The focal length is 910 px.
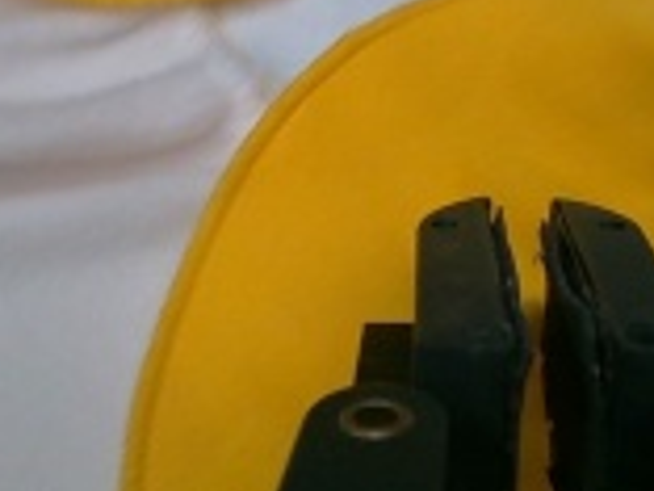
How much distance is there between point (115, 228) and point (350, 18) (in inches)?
1.93

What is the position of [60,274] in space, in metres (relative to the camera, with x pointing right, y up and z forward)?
(-0.039, -0.004, 0.143)

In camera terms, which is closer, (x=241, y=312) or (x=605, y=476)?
(x=605, y=476)

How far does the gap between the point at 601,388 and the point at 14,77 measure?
118mm

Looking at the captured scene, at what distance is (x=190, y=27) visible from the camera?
6.00 inches

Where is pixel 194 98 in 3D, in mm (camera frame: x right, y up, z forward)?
(-20, 23, 147)

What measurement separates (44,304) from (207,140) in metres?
0.034

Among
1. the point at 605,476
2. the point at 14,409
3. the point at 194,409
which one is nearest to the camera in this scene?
the point at 605,476

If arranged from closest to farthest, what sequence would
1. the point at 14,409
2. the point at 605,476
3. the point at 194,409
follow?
the point at 605,476, the point at 194,409, the point at 14,409

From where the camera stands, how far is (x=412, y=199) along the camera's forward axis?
0.100 meters

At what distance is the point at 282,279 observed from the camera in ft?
0.323

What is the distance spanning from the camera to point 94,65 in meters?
0.153

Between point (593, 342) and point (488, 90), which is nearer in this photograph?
point (593, 342)

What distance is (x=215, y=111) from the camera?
146 millimetres

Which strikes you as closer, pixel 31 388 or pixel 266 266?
pixel 266 266

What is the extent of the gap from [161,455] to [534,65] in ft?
0.192

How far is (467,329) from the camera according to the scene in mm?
73

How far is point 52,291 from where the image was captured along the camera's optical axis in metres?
0.142

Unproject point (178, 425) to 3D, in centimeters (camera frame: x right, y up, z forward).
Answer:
(-1.5, -1.8, 9.5)

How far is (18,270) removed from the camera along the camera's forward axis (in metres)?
0.144

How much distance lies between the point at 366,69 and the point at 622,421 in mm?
55

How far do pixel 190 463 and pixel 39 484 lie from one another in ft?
0.109

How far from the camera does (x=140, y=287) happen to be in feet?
0.443
